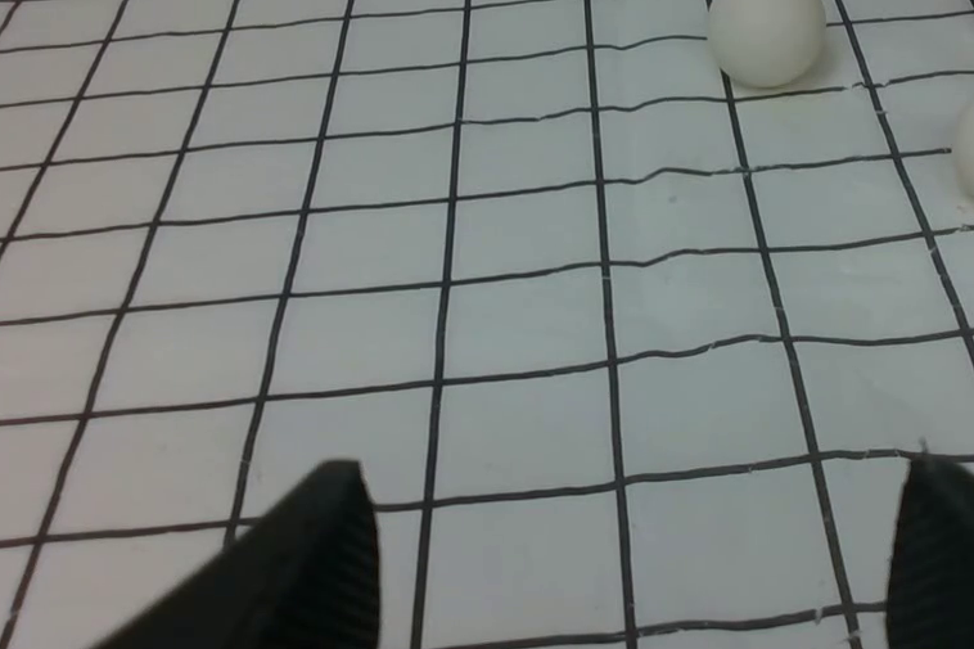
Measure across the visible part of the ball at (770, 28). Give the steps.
Actual size ≈ 3.9 cm
Edge pixels: (708, 28), (825, 28)
Size in pixels = 825 − 708 = 117 px
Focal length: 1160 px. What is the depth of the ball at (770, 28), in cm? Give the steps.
Distance = focal length × actual size ÷ size in pixels = 1160 × 3.9 ÷ 117 = 38.7 cm
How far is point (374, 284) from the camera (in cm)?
34.8
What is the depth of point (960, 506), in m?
0.102
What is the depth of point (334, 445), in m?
0.304
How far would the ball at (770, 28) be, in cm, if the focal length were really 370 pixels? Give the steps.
Distance = focal length × actual size ÷ size in pixels = 370 × 3.9 ÷ 117 = 12.3 cm
